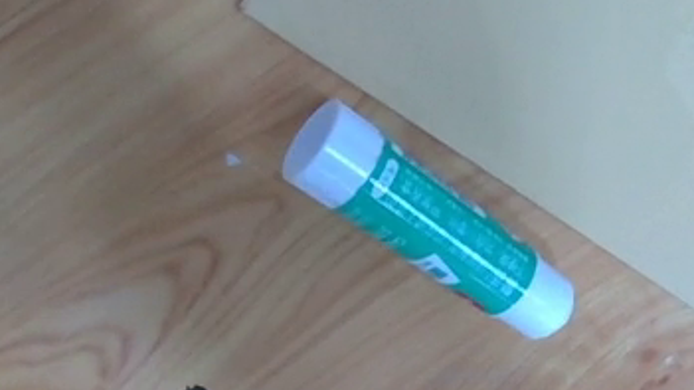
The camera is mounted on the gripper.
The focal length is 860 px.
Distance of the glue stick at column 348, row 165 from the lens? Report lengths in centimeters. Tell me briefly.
It's roughly 17.2 centimeters from the lens.

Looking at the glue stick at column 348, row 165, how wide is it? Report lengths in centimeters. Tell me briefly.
1.8 centimeters

